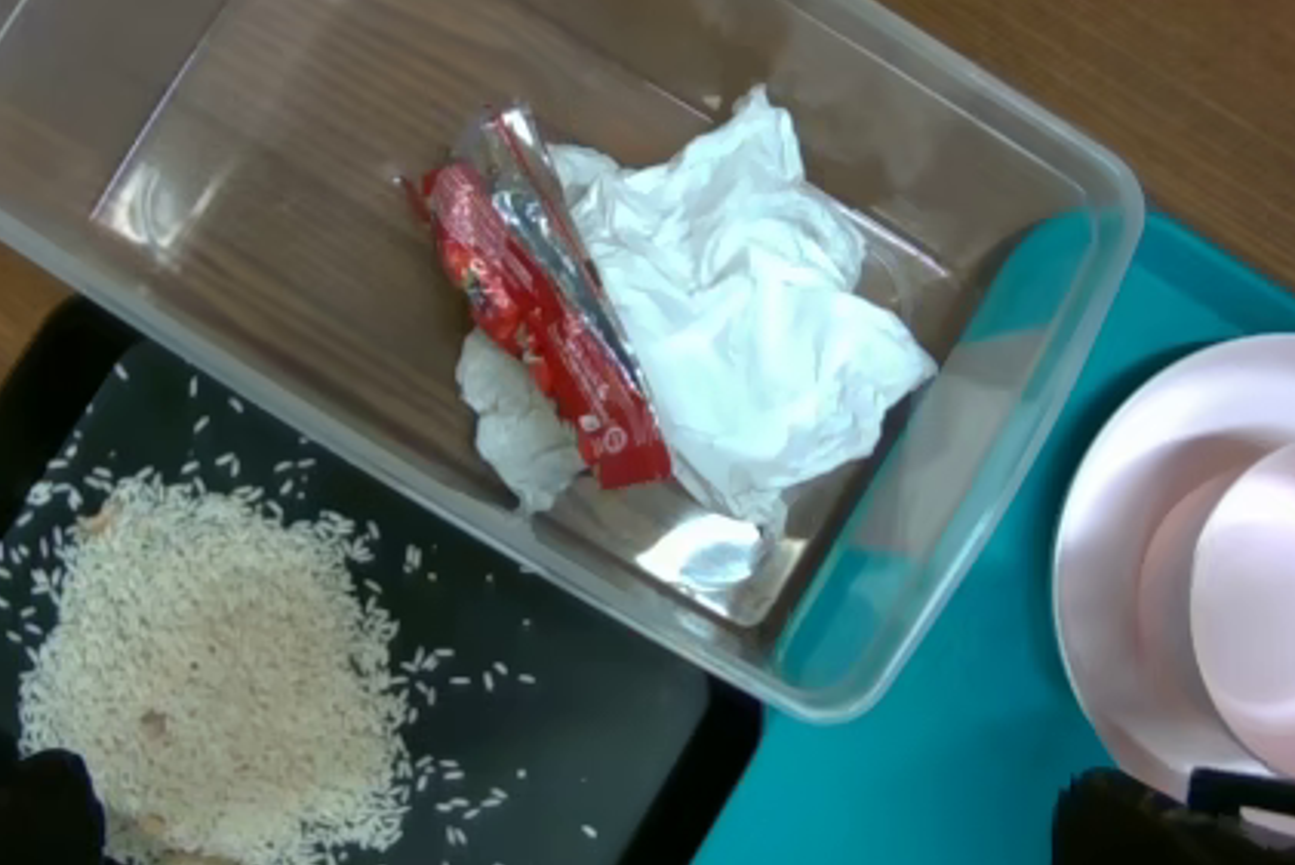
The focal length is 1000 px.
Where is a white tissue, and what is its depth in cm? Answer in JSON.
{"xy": [779, 361], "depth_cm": 34.8}
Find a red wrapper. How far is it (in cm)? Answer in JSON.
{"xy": [521, 269], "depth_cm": 32.4}
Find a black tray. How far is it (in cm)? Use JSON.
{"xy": [629, 734], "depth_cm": 36.2}
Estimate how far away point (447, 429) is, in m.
0.367
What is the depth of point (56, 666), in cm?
35.0
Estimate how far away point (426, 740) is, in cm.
35.7
